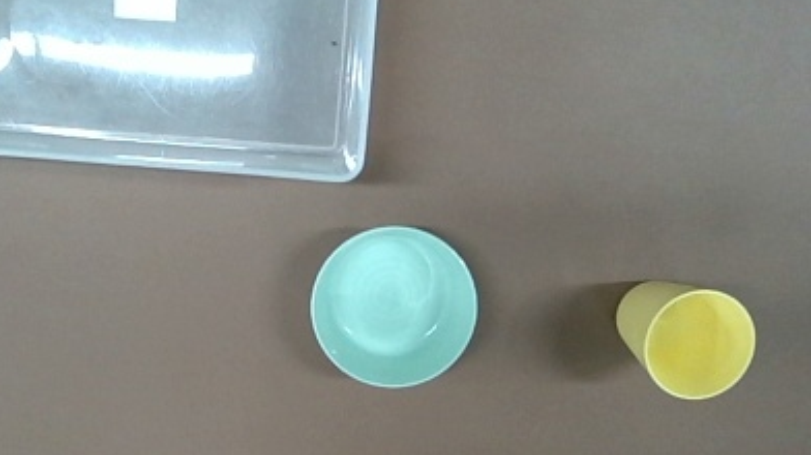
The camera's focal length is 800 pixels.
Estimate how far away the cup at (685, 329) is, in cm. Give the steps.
Physical size: about 7.7 cm
Endpoints: (685, 286), (685, 398)
Apparent size = 398 - 286 = 112 px
Distance = focal length * physical size / apparent size = 800 * 7.7 / 112 = 55.0 cm
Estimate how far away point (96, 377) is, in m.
0.632
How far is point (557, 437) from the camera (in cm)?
64.2
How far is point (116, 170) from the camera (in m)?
0.605
